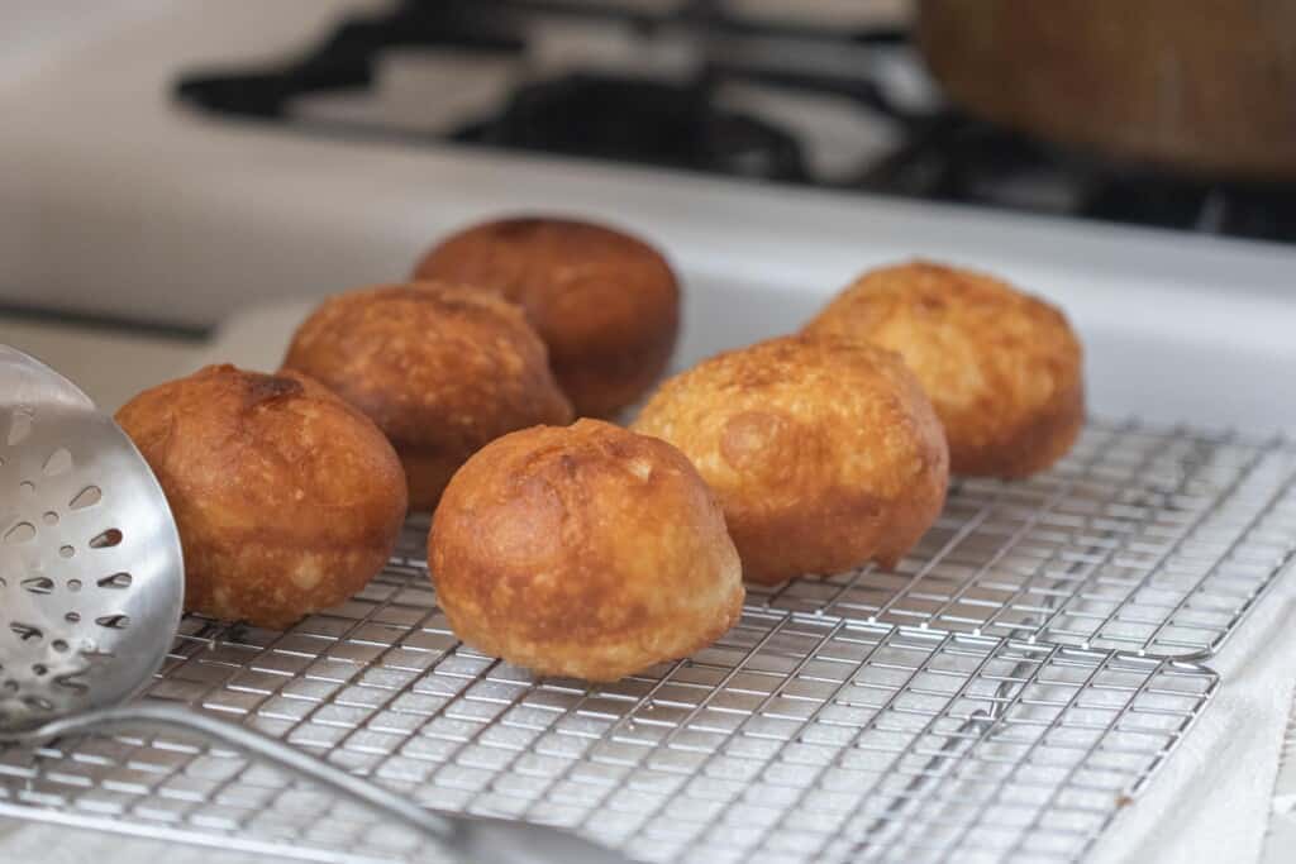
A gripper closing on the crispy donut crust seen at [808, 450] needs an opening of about 2.8 in.
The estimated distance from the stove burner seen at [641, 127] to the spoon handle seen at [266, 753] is 17.3 in.
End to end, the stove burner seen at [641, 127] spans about 4.5 in.
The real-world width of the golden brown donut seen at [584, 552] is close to 2.6 in.
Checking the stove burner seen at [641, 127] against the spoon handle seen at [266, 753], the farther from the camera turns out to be the stove burner.
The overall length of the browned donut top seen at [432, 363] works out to 2.6 in.
